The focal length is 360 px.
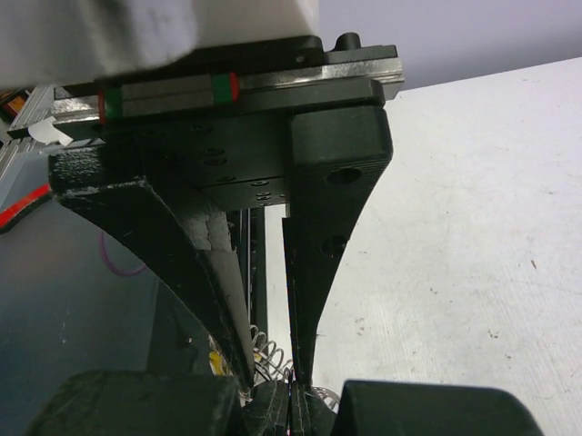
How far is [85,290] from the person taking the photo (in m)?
0.542

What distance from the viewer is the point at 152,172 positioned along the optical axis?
7.7 centimetres

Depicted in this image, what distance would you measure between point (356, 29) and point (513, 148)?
0.327 meters

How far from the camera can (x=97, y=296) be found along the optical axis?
531 millimetres

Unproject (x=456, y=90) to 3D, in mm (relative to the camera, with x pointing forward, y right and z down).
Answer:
(641, 303, -228)

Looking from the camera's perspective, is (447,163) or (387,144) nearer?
(387,144)

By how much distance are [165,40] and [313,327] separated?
3.83 inches

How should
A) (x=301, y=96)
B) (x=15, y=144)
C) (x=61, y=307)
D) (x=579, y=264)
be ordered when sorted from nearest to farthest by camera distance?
(x=301, y=96) < (x=579, y=264) < (x=61, y=307) < (x=15, y=144)

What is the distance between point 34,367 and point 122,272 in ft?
0.540

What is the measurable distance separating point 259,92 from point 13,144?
3.235 feet

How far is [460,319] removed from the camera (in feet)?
1.362

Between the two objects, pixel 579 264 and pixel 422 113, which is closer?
pixel 579 264

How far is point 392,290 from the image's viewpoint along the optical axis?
45.2 centimetres

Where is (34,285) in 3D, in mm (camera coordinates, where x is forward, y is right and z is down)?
(565, -408, 110)

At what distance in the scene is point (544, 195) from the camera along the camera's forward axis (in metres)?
0.486

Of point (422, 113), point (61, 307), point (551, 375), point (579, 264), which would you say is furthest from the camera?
point (422, 113)

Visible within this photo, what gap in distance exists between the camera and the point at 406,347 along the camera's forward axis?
0.410 m

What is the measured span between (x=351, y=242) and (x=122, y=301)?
34.2 centimetres

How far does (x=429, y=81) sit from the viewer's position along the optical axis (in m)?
0.708

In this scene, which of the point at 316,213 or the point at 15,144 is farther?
the point at 15,144

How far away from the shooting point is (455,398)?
0.037 metres

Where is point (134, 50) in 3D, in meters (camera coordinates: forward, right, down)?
(0.065, -0.028, -0.030)

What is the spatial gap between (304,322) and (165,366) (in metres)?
0.394
